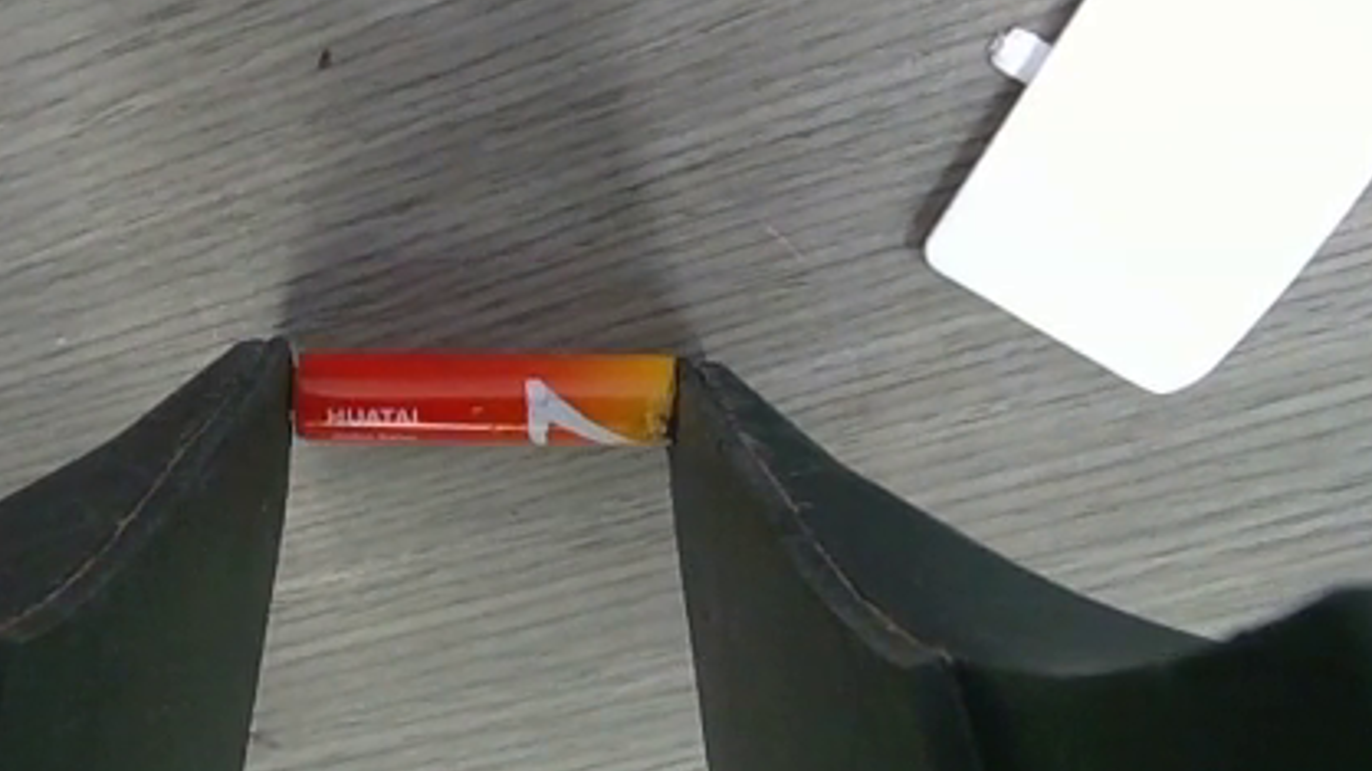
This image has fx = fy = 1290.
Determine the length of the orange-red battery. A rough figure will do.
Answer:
4 centimetres
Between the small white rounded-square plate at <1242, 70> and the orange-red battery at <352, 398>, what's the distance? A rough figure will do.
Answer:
10 centimetres
